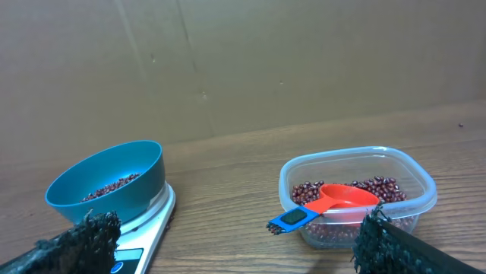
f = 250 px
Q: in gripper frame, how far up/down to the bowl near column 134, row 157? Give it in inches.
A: down by 5.9
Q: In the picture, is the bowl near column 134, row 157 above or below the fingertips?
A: above
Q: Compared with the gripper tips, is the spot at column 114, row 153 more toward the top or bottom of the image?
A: top
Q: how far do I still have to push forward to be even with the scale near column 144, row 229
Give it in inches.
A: 7.5
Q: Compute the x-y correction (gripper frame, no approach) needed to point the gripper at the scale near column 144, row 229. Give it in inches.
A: left by 5.5 and down by 7.7
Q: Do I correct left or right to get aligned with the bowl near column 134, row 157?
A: left
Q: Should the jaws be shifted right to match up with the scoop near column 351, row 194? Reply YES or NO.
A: YES
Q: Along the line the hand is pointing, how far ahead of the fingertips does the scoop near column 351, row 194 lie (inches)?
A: 6.9
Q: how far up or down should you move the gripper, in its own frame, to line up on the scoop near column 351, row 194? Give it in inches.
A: down by 4.8
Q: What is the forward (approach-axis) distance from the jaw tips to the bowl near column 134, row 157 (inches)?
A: 12.5
